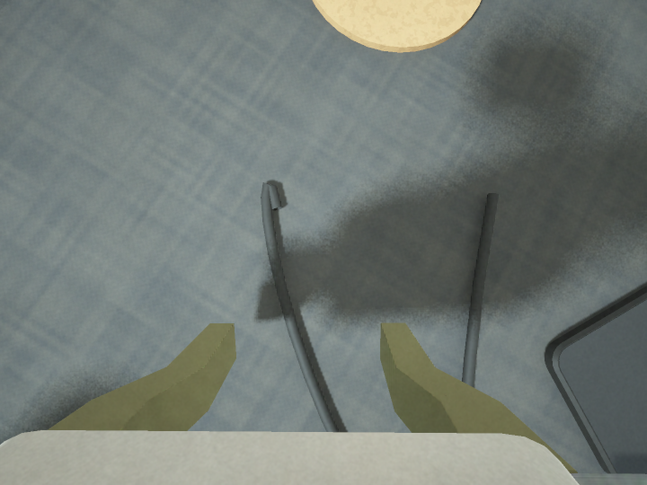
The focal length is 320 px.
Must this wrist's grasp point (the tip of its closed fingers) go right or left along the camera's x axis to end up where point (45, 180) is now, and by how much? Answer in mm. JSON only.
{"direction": "left", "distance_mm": 127}

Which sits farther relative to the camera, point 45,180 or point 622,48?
point 622,48

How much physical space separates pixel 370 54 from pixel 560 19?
11.2 centimetres

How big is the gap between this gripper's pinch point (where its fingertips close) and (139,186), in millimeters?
111

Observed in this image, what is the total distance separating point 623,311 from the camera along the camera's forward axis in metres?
0.157

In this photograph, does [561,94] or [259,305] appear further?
[561,94]

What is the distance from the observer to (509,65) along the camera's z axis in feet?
0.575

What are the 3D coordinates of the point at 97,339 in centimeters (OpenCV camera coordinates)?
(-10.4, 4.5, 14.7)

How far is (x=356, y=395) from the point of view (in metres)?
0.152

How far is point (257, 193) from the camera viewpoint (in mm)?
159

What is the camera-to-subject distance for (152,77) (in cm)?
16.2

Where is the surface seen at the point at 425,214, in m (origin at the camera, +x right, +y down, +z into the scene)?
(0.052, -0.015, 0.163)

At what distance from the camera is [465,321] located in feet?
0.521

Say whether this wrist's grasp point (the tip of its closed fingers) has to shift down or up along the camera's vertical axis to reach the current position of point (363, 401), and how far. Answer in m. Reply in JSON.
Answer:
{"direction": "down", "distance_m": 0.037}

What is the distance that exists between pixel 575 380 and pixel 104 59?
10.99 inches

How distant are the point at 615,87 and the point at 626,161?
1.68 inches

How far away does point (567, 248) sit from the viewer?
16.6cm

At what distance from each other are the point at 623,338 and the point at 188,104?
0.799 ft

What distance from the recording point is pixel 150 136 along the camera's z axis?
0.520 ft

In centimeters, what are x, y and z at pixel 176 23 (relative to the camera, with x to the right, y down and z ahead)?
(-7.6, -11.4, 16.6)

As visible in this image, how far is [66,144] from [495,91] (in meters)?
0.222

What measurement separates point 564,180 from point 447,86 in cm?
8.0

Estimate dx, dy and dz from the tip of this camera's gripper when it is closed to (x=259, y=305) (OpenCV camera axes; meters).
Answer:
(-0.025, -0.009, 0.026)

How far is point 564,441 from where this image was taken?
0.156 metres
